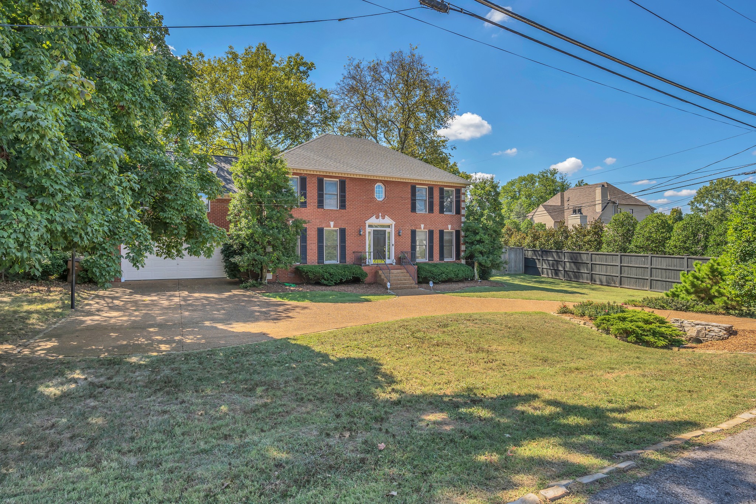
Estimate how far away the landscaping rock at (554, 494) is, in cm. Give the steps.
Edge pixels: (542, 496), (566, 489)
Actual size ~ 19.3 cm
Size in pixels = sqrt((566 - 542)**2 + (496 - 489)**2) = 25 px
Focal length ~ 380 px
Depth = focal length * actual size / size in pixels = 380 * 19.3 / 25 = 293.4 cm
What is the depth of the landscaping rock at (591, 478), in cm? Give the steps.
Edge pixels: (576, 482), (607, 474)
Actual size ~ 25.4 cm
Size in pixels = sqrt((607 - 576)**2 + (482 - 474)**2) = 32 px
Depth = focal length * actual size / size in pixels = 380 * 25.4 / 32 = 301.6 cm
